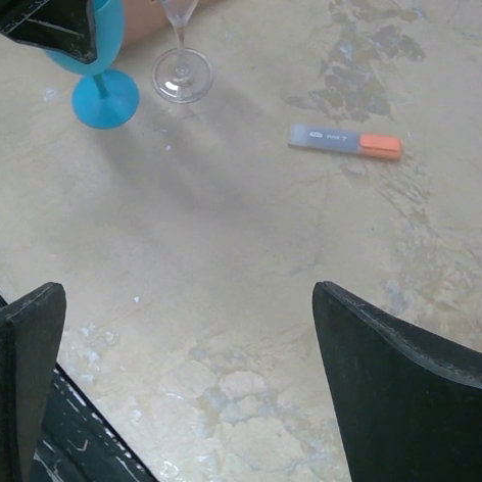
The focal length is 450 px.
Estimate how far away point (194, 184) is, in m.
0.470
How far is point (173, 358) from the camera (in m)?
0.429
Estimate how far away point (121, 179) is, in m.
0.472
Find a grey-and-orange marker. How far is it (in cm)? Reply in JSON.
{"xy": [309, 137], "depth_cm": 46.8}
